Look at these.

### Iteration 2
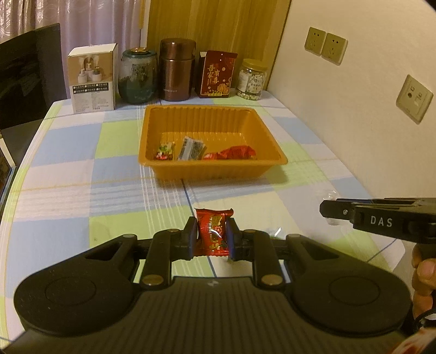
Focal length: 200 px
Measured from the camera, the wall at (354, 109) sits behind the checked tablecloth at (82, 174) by 4.2 inches.
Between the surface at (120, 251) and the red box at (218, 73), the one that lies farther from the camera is the red box at (218, 73).
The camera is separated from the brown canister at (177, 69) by 21.6 inches.
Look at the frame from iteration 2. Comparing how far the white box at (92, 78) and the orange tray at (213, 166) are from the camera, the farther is the white box.

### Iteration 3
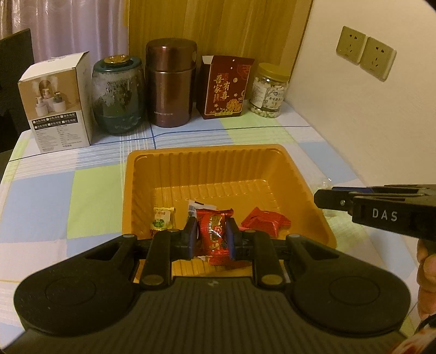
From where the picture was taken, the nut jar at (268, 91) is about 19.7 inches away.
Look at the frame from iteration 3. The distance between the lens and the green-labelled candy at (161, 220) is 11.2 inches.

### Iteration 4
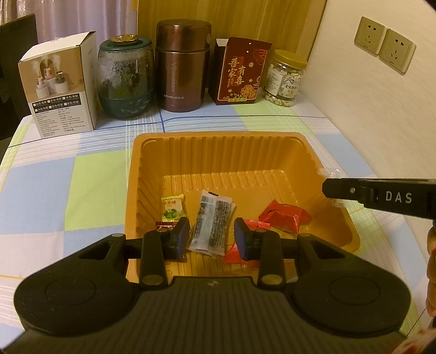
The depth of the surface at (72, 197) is 10.1 inches.
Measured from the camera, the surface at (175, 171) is 12.3 inches away.
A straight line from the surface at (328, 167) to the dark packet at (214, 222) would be 11.3 inches long.
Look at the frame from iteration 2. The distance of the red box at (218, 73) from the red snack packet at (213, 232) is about 23.2 inches.
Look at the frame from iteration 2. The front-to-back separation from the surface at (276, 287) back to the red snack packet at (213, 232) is 3.4 inches.
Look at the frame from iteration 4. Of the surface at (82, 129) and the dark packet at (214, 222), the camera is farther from the surface at (82, 129).
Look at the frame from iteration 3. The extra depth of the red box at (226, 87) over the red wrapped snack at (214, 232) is 12.3 inches.
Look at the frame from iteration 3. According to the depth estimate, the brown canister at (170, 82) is 15.4 inches from the camera.
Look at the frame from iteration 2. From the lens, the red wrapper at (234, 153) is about 16.8 inches away.
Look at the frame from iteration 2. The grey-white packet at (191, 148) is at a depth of 16.5 inches.
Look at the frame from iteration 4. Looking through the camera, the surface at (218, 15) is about 14.7 inches away.
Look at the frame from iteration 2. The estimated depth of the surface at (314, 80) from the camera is 22.6 inches.
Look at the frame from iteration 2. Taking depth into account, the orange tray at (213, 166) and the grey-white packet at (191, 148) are 3.5 inches apart.
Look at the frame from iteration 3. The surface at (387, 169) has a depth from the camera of 14.0 inches.
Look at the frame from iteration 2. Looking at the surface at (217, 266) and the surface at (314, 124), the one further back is the surface at (314, 124).
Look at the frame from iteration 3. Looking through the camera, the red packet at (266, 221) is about 11.2 inches away.
